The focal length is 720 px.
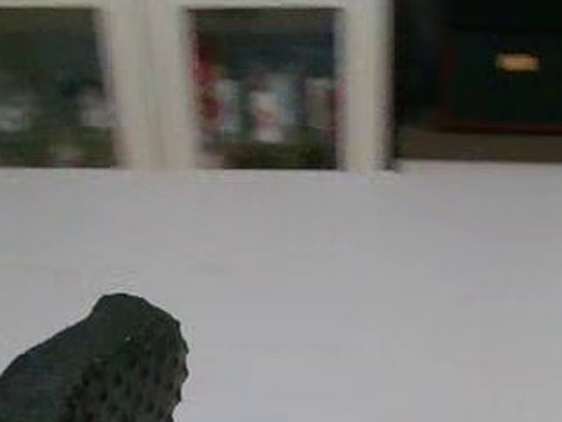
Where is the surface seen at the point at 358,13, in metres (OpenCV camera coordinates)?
(0.112, -0.276, 1.028)

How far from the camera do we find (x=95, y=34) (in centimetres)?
111.0

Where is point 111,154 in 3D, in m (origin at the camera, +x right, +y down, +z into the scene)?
(-0.268, -0.089, 1.209)

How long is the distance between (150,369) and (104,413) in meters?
0.014

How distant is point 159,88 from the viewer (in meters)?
1.113

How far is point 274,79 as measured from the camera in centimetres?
113.3

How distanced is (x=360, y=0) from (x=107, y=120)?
0.444 meters

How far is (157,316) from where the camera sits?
9.9 cm

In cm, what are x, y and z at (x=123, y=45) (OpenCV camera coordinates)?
(-22.3, -23.7, 109.6)

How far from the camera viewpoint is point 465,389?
315 mm

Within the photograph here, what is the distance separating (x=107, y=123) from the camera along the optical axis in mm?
1191

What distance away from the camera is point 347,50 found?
105.1 cm

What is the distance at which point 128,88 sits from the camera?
1118 mm

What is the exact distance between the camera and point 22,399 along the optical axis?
75mm
